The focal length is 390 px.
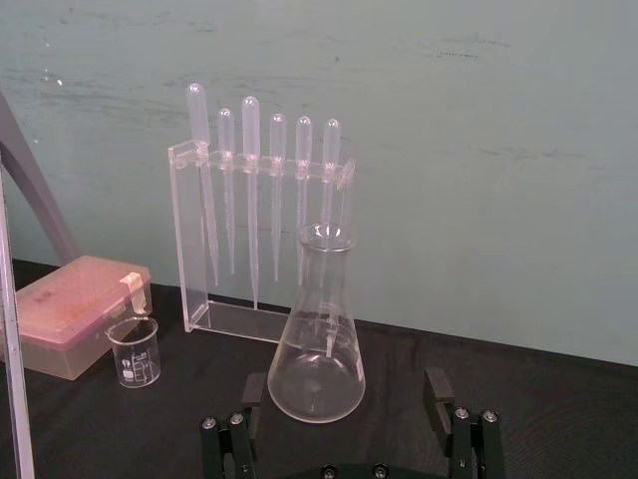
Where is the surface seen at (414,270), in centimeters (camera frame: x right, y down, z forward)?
(15.9, 4.4, 68.5)

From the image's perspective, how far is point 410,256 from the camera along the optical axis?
0.676 meters

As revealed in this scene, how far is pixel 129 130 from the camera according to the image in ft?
2.278

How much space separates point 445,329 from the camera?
721 mm

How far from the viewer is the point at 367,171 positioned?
0.633 m

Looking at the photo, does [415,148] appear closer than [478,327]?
Yes

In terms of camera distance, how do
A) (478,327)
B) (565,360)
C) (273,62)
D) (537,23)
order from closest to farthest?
(565,360)
(537,23)
(273,62)
(478,327)

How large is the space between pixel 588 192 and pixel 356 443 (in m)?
0.513

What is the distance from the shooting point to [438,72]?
0.555 metres

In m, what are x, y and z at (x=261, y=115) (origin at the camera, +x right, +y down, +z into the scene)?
(-0.099, -0.211, 0.633)

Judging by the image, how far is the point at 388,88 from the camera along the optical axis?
57.7 centimetres

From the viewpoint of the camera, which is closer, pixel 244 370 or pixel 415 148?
pixel 244 370

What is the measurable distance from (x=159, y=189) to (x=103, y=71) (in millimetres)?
214

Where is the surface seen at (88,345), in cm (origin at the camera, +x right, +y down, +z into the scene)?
(-21.0, 8.9, 34.8)

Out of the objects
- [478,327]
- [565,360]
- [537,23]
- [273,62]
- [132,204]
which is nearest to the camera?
[565,360]

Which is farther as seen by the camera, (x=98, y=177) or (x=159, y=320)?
(x=98, y=177)

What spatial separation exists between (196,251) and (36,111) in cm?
57.3

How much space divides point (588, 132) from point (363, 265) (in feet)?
1.284

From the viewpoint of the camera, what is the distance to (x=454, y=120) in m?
0.575

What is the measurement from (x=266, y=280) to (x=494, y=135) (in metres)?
0.448

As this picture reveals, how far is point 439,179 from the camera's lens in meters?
0.614

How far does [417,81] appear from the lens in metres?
0.565

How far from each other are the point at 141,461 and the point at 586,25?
0.676m
